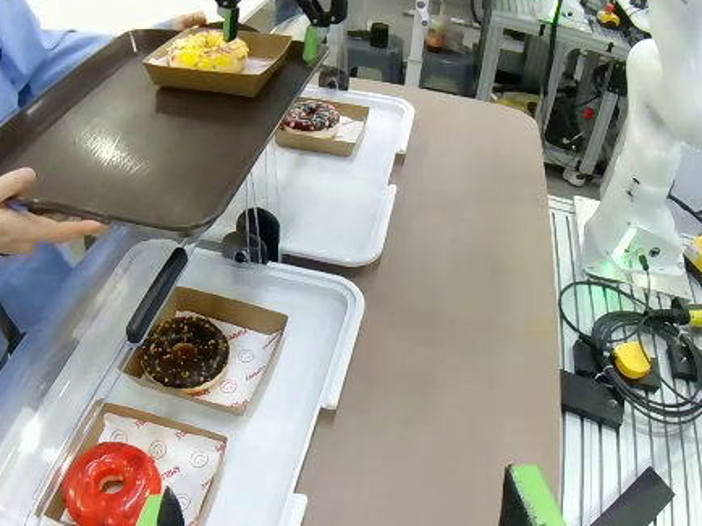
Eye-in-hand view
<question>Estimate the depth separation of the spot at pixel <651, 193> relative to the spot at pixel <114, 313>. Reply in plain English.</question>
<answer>The spot at pixel <651, 193> is farther from the camera than the spot at pixel <114, 313> by 0.499 m.</answer>
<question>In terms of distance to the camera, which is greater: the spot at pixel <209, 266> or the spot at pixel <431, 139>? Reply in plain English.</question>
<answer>Of the two, the spot at pixel <209, 266> and the spot at pixel <431, 139>, the farther is the spot at pixel <431, 139>.</answer>
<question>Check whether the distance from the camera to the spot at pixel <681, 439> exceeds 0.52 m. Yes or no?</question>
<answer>yes</answer>
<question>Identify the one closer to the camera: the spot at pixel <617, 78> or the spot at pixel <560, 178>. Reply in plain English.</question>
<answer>Measured from the camera, the closer of the spot at pixel <617, 78> and the spot at pixel <560, 178> is the spot at pixel <617, 78>.</answer>
